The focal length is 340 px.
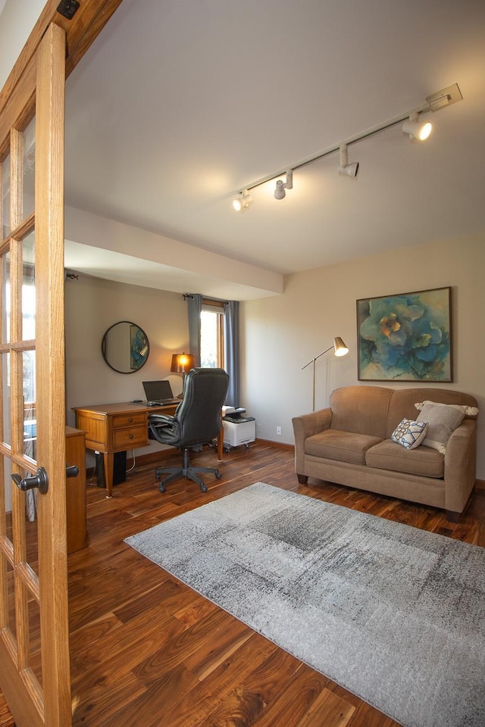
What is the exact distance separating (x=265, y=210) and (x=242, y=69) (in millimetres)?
1318

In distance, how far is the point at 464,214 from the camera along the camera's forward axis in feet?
9.45

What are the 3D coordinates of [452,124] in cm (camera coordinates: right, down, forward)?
(109, -124, 175)

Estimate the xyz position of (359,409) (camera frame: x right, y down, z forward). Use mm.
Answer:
(1302, 510, 3762)

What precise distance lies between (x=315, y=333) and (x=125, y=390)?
253cm

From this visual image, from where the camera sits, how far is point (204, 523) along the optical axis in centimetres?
258

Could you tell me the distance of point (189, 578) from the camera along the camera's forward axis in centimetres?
194

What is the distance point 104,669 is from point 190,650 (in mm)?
351

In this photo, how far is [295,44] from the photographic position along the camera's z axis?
1.31 metres

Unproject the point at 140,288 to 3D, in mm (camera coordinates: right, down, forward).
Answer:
(-1279, -946, 4246)

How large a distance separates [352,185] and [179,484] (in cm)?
305

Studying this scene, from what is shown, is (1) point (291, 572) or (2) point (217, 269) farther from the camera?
(2) point (217, 269)

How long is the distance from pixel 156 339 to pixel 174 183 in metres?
2.41

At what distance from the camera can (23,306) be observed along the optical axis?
1038 mm

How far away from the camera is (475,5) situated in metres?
1.17

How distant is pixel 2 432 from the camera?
1.22 meters

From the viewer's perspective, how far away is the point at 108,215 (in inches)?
111

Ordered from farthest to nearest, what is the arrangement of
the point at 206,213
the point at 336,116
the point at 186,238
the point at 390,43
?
the point at 186,238
the point at 206,213
the point at 336,116
the point at 390,43

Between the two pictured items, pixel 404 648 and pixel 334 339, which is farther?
pixel 334 339

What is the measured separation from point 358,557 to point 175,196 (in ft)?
9.10

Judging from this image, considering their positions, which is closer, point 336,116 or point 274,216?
point 336,116

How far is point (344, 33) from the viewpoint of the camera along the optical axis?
1.27 meters

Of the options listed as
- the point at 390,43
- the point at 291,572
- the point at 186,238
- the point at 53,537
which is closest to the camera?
the point at 53,537
